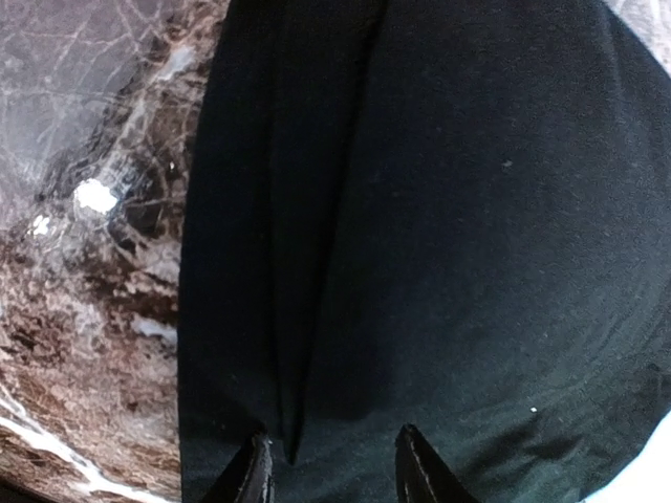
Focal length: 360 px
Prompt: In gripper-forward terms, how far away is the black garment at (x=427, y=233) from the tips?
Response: 1.2 centimetres

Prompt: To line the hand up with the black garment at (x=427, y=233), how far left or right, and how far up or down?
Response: right 2.0 centimetres, then up 5.9 centimetres

